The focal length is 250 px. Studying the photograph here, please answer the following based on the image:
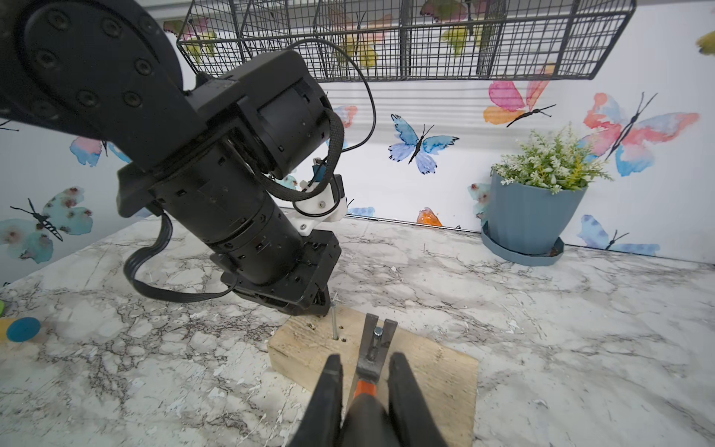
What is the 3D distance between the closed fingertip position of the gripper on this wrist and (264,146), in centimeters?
12.7

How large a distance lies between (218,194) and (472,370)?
0.822 ft

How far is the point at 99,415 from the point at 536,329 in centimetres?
48.2

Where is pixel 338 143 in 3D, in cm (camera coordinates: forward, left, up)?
(18.8, 1.5, 5.5)

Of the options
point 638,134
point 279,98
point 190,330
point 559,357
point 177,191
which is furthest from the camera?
point 638,134

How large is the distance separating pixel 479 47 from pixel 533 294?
378 mm

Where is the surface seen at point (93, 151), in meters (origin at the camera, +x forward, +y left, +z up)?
(0.527, 0.561, 0.139)

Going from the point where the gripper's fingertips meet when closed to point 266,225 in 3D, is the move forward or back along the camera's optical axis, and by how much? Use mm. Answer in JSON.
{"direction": "forward", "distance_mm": 79}

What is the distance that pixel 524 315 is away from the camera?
33.5cm

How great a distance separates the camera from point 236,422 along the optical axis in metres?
0.234

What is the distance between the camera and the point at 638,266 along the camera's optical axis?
41.5 cm

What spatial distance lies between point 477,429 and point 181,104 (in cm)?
31.5

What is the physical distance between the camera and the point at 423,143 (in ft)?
1.700

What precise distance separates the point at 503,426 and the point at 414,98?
476 millimetres

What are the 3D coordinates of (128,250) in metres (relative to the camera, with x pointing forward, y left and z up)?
(0.474, 0.438, -0.050)

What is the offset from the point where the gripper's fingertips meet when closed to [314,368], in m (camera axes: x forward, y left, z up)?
(0.140, 0.042, -0.078)

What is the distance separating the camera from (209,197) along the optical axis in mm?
141

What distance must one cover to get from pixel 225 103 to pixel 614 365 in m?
0.433

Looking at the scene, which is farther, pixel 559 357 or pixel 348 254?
pixel 348 254

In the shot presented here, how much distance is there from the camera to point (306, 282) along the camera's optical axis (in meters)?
0.197

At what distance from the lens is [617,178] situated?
0.442 metres

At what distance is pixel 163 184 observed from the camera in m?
0.130

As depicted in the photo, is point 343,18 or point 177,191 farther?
point 343,18

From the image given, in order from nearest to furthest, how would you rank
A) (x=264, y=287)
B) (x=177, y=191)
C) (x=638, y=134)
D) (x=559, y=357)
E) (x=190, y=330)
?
(x=177, y=191)
(x=264, y=287)
(x=559, y=357)
(x=190, y=330)
(x=638, y=134)

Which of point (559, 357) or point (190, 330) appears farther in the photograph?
point (190, 330)

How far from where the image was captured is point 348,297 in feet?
1.205

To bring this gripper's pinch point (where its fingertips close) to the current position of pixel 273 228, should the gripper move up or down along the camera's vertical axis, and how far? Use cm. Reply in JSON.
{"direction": "up", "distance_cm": 4.6}
